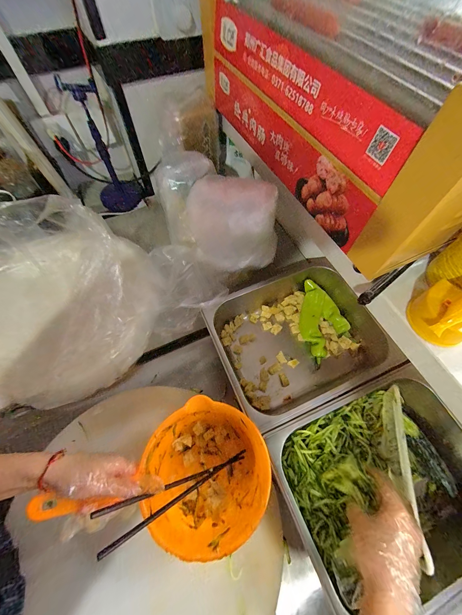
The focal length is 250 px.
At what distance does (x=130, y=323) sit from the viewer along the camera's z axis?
0.520 m

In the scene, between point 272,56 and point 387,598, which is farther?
point 272,56

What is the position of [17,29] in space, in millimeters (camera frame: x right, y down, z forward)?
(-436, -568, 501)

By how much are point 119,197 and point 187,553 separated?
91.3cm

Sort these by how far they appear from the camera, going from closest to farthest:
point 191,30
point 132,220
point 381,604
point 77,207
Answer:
point 381,604
point 77,207
point 191,30
point 132,220

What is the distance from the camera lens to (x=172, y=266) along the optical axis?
1.661 feet

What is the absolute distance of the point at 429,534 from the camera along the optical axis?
0.399 m

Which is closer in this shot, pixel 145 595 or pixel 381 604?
pixel 381 604

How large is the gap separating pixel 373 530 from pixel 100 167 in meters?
0.967

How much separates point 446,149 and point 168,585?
0.673m

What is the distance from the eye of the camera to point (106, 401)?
1.662ft

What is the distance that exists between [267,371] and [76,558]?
1.490ft

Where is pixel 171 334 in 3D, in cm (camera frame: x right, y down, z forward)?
(-12.9, 5.8, 52.8)

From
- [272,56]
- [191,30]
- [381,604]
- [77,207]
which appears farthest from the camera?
[191,30]

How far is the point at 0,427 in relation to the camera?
1.607 feet

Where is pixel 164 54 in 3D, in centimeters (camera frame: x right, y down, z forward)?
(-14.8, -55.9, 54.3)

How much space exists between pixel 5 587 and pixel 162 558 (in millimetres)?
209

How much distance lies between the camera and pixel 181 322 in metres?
0.513

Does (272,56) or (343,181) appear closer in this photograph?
(343,181)

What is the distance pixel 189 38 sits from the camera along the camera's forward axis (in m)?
0.526

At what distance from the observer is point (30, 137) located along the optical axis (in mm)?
575

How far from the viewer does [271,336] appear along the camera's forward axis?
1.890 ft

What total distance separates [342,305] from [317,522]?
0.413m
